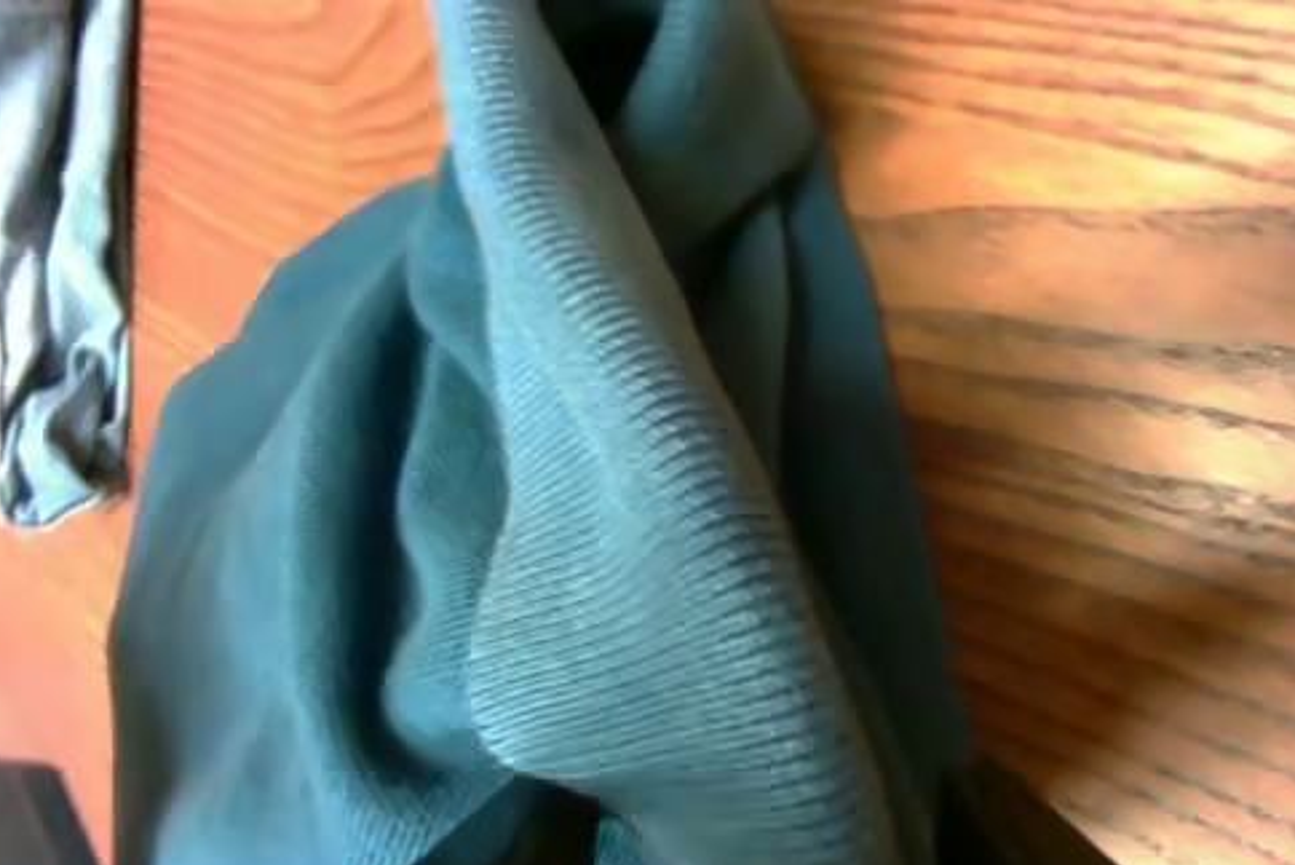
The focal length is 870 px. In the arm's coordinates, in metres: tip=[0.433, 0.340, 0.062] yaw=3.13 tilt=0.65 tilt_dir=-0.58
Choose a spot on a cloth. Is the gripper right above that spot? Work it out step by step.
Cloth: at (25, 57)
Where the gripper would land: (975, 647)
Gap right in the image ≈ -0.343 m
Gap up in the image ≈ 0.160 m
Image right, in the arm's axes = (cos(yaw), sin(yaw)) = (cos(3.13), sin(3.13)) = (-1.000, 0.012)
Image up, in the arm's axes = (-sin(yaw), cos(yaw)) = (-0.012, -1.000)
Move = gap right × image right + gap up × image up = -0.343 × (-1.000, 0.012) + 0.160 × (-0.012, -1.000) = (0.341, -0.164) m
Target = tip + move = (0.433, 0.340) + (0.341, -0.164) = (0.774, 0.176) m
Length of the move = √(0.341² + (-0.164)²) = 0.378 m
Lined up (within 0.02 m)? 0.378 ≥ 0.02, so no
